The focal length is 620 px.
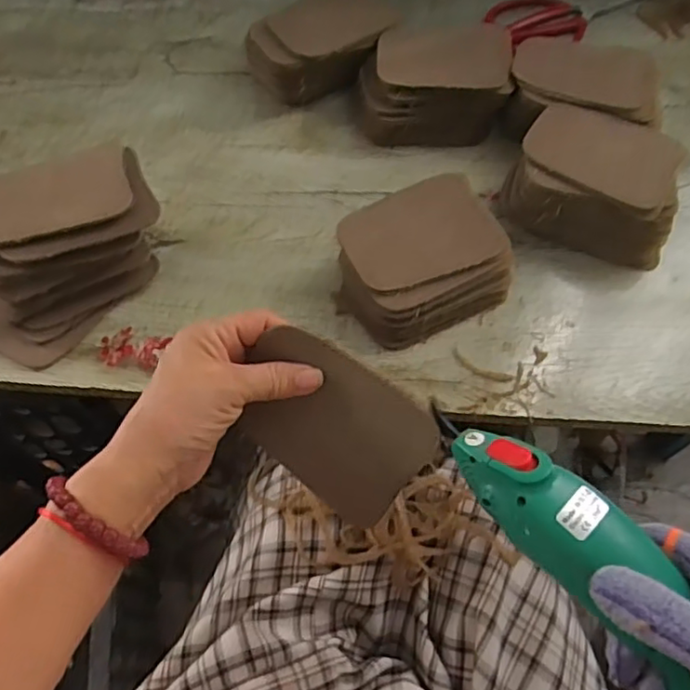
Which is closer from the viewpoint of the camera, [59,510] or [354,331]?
[59,510]

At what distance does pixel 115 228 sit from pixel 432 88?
314 mm

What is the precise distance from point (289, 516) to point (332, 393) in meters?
0.13

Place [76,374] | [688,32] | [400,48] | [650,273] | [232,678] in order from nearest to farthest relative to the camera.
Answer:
[232,678]
[76,374]
[650,273]
[400,48]
[688,32]

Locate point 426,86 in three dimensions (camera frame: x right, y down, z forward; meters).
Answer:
(0.075, -0.238, 0.569)

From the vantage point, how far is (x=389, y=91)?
0.57 meters

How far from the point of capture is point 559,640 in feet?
1.37

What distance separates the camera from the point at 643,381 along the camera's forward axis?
0.47 m

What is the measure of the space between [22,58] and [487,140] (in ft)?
1.69

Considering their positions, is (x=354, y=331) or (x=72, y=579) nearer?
(x=72, y=579)

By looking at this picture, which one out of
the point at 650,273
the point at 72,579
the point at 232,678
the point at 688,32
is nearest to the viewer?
the point at 72,579

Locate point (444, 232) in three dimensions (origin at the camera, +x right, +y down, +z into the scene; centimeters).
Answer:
(7.9, -9.0, 49.4)

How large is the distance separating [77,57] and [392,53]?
354mm

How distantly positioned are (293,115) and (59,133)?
0.773 ft

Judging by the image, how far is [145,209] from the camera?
18.22 inches

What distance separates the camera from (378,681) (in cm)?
41.6

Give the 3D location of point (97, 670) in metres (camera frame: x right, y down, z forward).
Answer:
(-0.192, 0.252, 0.479)

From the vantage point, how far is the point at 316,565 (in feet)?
1.40

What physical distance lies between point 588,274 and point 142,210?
0.37m

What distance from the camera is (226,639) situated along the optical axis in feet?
1.27

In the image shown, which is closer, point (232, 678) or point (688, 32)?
point (232, 678)

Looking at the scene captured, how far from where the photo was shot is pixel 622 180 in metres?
0.49

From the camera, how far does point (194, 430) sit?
31.4cm
